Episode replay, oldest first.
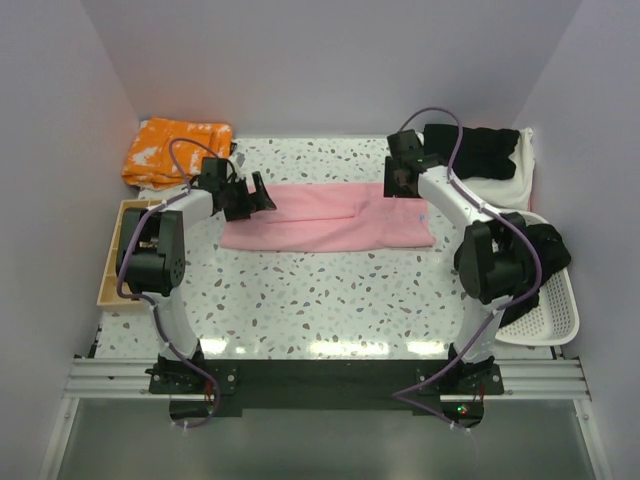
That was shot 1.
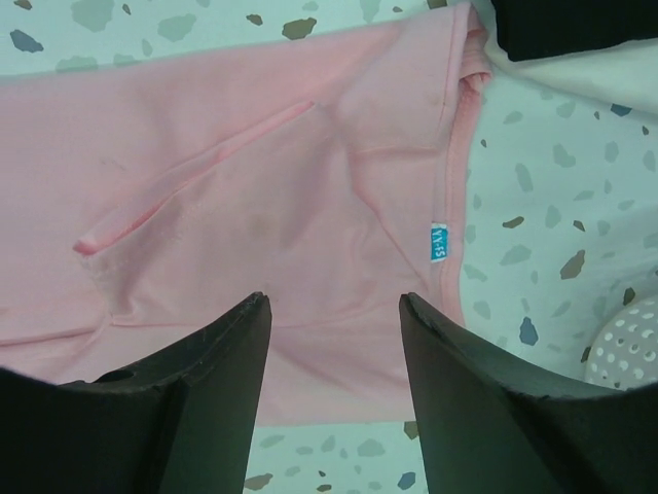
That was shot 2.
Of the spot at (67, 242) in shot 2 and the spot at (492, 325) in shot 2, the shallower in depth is the spot at (67, 242) in shot 2.
